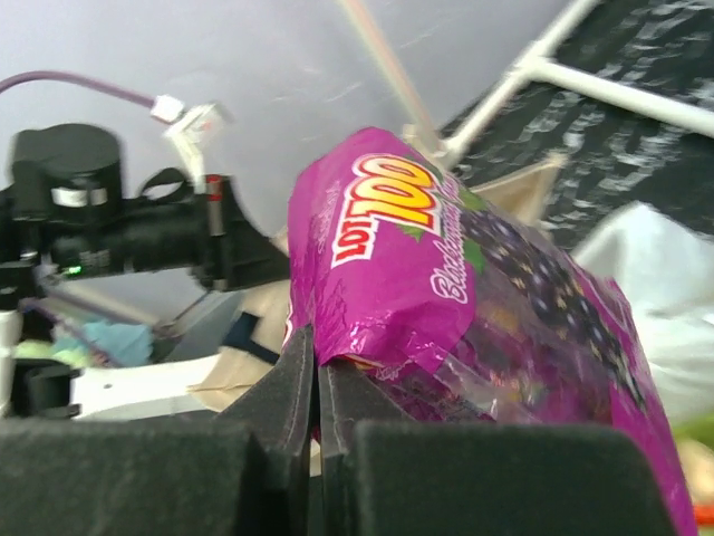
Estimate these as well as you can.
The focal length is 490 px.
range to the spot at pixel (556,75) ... 28.0 inches
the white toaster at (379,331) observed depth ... not visible
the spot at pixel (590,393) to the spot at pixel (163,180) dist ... 13.7 inches
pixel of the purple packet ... (453,290)
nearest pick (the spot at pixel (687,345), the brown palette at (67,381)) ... not in frame
